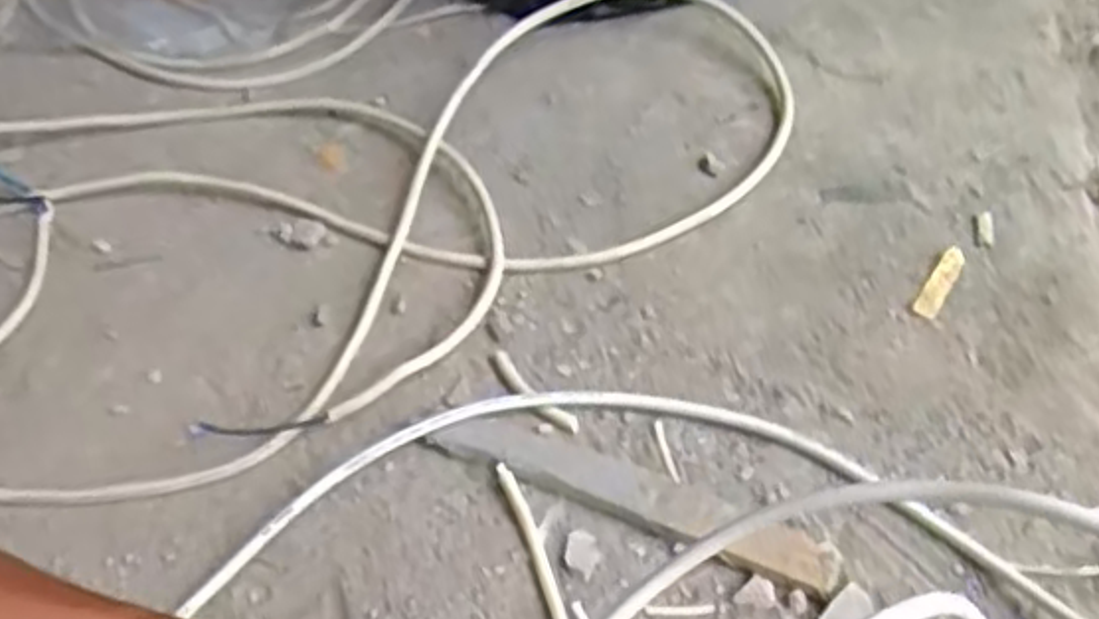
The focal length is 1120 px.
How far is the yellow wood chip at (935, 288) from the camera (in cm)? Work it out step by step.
Endpoints: (960, 247), (920, 318)
Real size ≈ 5.4 cm
Apparent size = √((960 - 920)² + (318 - 247)²) = 81 px
Distance = focal length × real size / apparent size = 1120 × 5.4 / 81 = 74.7 cm
